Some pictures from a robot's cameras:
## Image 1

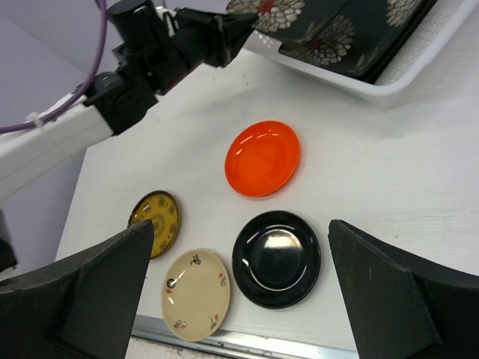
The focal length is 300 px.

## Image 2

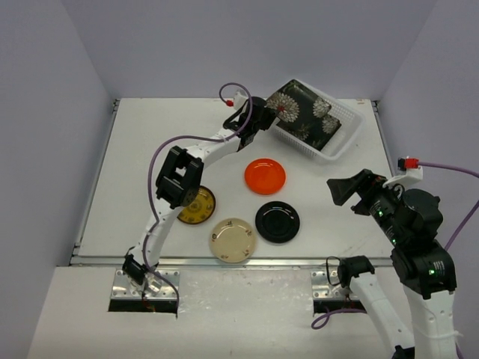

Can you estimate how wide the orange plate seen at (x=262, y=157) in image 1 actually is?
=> about 0.149 m
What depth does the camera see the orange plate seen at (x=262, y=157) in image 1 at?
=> about 0.542 m
